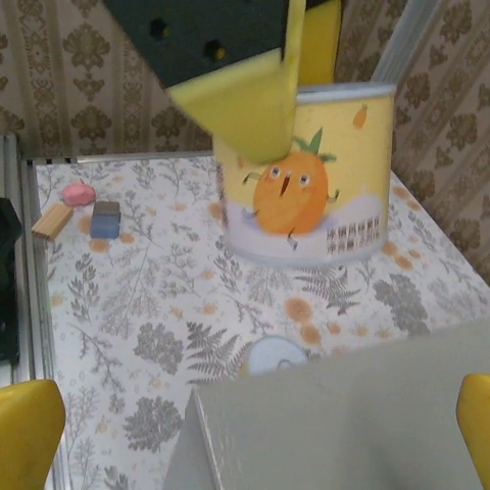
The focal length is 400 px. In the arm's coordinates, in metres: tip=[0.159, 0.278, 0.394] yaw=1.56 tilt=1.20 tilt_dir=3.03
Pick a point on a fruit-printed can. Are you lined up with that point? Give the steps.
Fruit-printed can: at (308, 208)
Where the gripper would land if lowered vertically: (234, 437)
Offset right in the image ~ 0.019 m
Offset up in the image ~ 0.071 m
Image right, in the arm's axes = (cos(yaw), sin(yaw)) = (cos(1.56), sin(1.56)) = (0.011, 1.000)
Image up, in the arm's axes = (-sin(yaw), cos(yaw)) = (-1.000, 0.011)
Move = offset right * image right + offset up * image up = 0.019 * (0.011, 1.000) + 0.071 * (-1.000, 0.011) = (-0.071, 0.020) m
Goal = tip + move = (0.159, 0.278) + (-0.071, 0.020) = (0.088, 0.298) m
Length of the move = sqrt((-0.071)**2 + 0.020**2) = 0.074 m
Lined up (within 0.02 m)? 0.074 >= 0.02, so no
